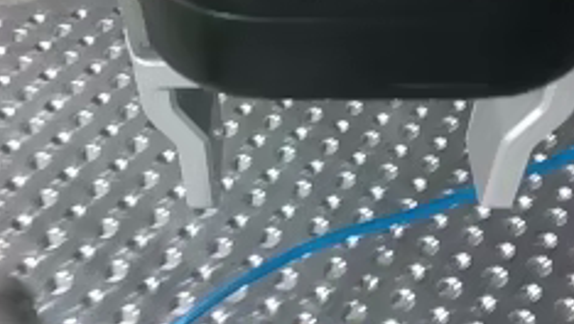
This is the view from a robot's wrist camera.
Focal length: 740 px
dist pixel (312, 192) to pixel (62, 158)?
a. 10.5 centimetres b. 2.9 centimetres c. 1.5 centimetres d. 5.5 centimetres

a. 10.5 centimetres

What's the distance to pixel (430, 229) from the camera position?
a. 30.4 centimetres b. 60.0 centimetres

a. 30.4 centimetres

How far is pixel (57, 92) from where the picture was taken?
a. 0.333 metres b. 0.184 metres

a. 0.333 metres

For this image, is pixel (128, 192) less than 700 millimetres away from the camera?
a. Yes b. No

a. Yes

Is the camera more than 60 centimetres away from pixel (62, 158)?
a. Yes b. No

b. No

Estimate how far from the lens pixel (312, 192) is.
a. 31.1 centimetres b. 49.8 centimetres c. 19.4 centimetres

a. 31.1 centimetres

